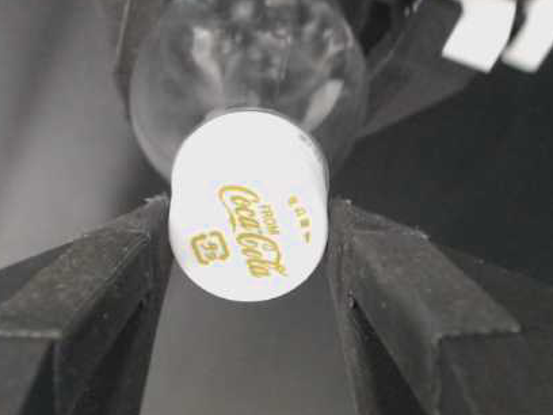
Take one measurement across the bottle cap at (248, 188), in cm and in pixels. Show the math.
True size ≈ 3.9 cm
Edge pixels: (248, 107), (248, 301)
Size in pixels = 301 − 107 = 194 px
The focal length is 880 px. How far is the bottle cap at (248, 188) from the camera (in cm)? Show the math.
Distance = focal length × true size / size in pixels = 880 × 3.9 / 194 = 17.7 cm
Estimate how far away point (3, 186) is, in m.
0.378
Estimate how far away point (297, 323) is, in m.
0.404
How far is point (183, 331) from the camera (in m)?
0.405
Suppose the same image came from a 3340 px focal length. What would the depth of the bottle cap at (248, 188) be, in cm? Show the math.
Distance = focal length × true size / size in pixels = 3340 × 3.9 / 194 = 67.1 cm
